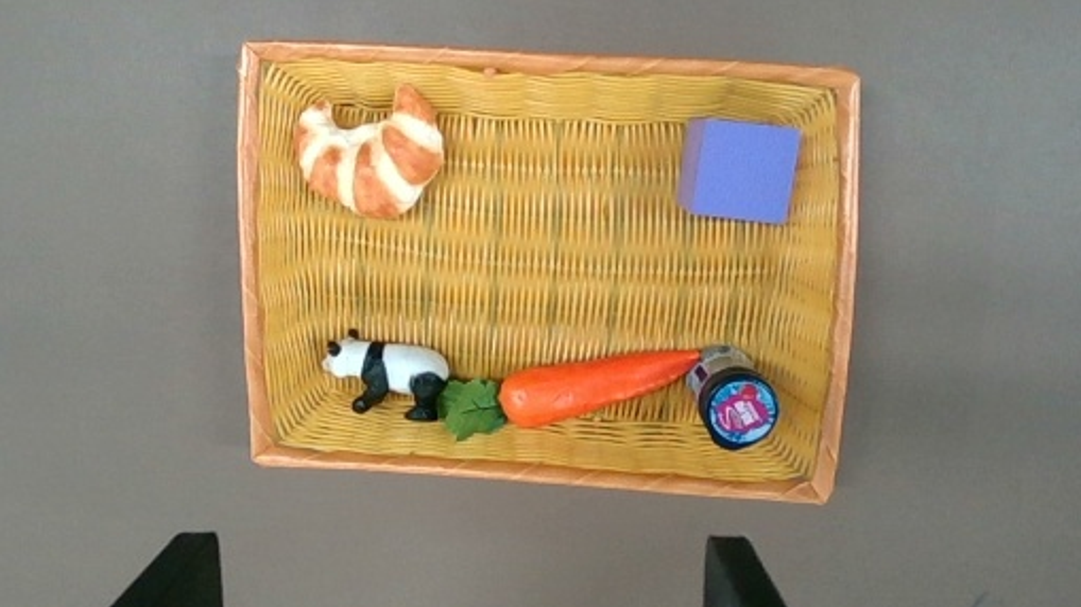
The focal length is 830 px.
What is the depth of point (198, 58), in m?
0.590
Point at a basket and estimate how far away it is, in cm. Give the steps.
Location: (546, 249)
Endpoints: (243, 252), (851, 286)
Size in pixels = √((851 - 243)² + (286 - 252)²) = 609 px
Real size ≈ 39.5 cm
Distance from the camera = focal length · real size / size in pixels = 830 · 39.5 / 609 = 53.8 cm
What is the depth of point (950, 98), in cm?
56.6
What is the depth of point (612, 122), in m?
0.575
